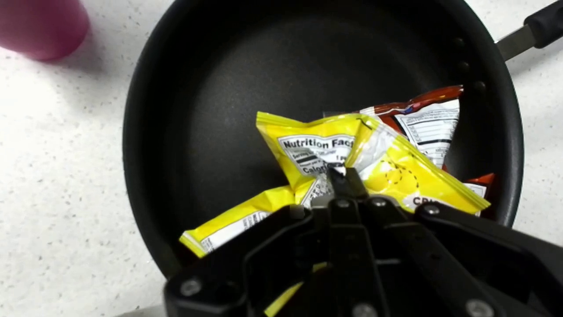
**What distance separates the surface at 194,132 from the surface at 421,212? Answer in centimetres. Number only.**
17.3

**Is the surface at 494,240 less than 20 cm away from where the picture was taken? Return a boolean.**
true

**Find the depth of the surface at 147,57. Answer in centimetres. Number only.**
18.8

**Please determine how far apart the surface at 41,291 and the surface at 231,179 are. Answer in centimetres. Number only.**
14.9

